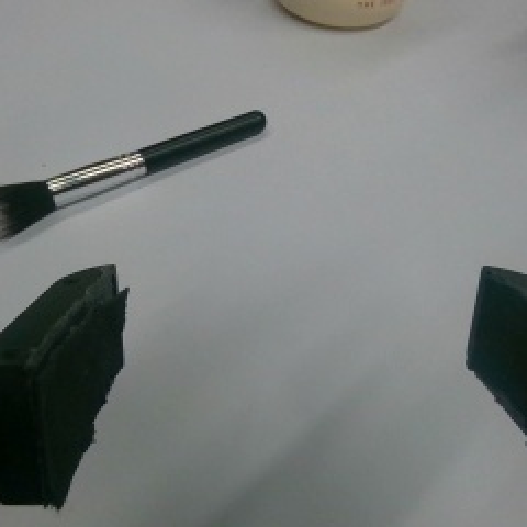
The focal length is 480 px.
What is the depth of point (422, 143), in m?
0.262
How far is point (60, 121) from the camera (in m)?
0.259
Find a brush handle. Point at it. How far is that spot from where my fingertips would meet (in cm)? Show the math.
Where the fingertips would meet: at (298, 290), depth ≈ 11.2 cm
Brush handle: at (192, 146), depth ≈ 24.1 cm
Ahead = object depth - fingertip depth = 24.1 - 11.2 = 12.9 cm
Right of the fingertips ≈ -4.1 cm
Down from the fingertips ≈ -6.6 cm
Distance = √(ahead² + right² + down²) = √(12.9² + (-4.1)² + (-6.6)²) = 15.1 cm
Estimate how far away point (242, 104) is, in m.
0.277
